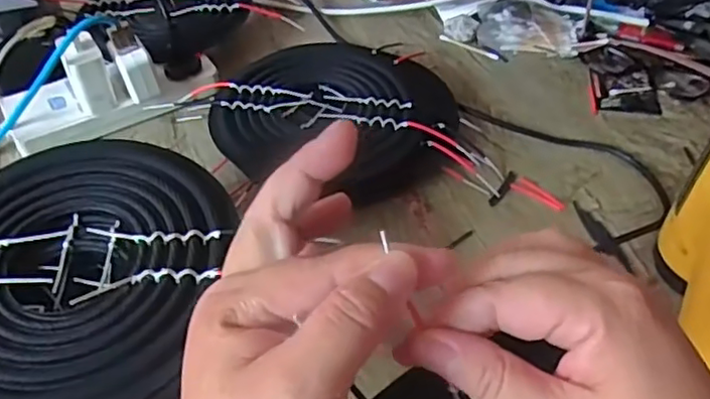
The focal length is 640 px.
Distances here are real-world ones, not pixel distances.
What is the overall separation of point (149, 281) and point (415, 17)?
0.51 m

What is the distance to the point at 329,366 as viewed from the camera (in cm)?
18.2

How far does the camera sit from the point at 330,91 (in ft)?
1.87

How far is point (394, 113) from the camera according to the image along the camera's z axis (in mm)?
543

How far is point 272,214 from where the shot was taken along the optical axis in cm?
22.6

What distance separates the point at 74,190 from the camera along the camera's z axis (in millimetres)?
378

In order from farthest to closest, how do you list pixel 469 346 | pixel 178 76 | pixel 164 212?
pixel 178 76
pixel 164 212
pixel 469 346

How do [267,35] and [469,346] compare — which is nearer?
[469,346]

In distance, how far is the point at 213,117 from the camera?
54.5 cm

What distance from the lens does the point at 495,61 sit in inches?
26.49

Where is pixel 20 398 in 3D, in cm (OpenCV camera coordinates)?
(-15.7, 9.4, 30.0)

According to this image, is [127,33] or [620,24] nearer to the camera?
[127,33]

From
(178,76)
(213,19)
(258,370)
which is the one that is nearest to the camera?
(258,370)

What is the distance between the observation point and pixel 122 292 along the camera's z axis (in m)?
0.33

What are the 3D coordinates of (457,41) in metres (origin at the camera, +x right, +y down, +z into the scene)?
(0.111, -0.170, 0.690)

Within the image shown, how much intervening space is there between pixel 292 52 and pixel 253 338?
463 millimetres

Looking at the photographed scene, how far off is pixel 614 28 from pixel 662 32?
0.156 feet

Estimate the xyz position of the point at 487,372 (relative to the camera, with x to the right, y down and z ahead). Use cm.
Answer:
(4.3, 5.6, 20.8)

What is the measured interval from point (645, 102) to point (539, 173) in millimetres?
156

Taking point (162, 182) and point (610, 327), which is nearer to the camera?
point (610, 327)

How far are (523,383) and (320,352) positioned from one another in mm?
68

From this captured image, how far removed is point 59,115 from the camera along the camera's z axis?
0.58 metres

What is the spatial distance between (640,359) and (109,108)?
0.50 metres
